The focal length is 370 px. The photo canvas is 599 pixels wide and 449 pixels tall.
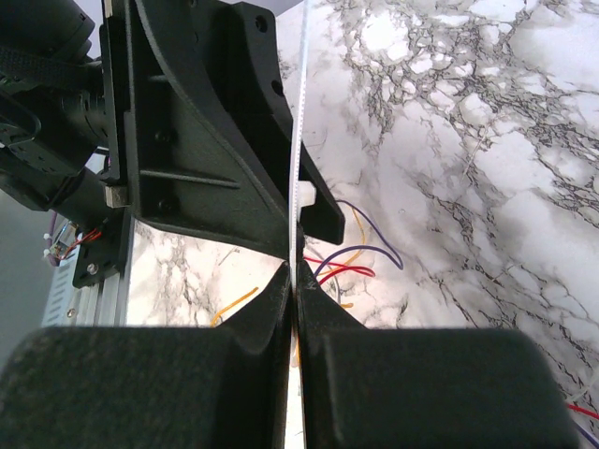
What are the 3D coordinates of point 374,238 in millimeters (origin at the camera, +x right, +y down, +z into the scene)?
(57, 10, 285)

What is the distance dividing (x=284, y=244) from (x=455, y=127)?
24.3 centimetres

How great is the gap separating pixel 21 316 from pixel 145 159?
412mm

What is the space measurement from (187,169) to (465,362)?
13.8 centimetres

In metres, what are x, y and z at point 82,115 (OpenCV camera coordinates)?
(-0.126, -0.064, 0.209)

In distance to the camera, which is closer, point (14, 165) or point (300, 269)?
point (300, 269)

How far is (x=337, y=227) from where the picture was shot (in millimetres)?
151

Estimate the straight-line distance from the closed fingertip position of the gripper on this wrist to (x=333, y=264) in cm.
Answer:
14.3

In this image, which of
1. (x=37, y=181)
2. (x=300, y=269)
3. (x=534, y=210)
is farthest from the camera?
(x=37, y=181)

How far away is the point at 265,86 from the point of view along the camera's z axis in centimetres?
16.5

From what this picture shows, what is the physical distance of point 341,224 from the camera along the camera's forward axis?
15.1 centimetres

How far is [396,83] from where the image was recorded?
0.371 m

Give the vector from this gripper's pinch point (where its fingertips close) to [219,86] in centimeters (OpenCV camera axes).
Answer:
(-3.2, -8.3, 2.0)

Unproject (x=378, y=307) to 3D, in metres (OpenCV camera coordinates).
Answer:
(0.053, 0.056, 0.254)

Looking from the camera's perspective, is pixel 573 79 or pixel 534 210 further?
pixel 573 79

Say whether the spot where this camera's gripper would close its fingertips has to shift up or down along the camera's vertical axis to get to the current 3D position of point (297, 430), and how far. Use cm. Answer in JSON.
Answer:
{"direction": "down", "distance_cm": 11.1}

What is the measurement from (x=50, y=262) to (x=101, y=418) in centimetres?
53.2

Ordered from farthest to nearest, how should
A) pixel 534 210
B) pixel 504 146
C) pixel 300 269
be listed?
1. pixel 504 146
2. pixel 534 210
3. pixel 300 269

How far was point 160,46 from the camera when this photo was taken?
0.407 feet

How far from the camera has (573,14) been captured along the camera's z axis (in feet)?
1.056

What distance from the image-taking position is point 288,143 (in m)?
0.157

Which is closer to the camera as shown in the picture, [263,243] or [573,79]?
[263,243]

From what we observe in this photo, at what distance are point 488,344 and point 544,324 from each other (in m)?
0.218

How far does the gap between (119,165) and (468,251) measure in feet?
0.714

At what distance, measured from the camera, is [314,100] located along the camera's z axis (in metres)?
0.414

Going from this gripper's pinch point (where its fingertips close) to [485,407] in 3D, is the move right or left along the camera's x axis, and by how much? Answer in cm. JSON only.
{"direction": "right", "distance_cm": 2.0}

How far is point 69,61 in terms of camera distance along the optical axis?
7.41 inches
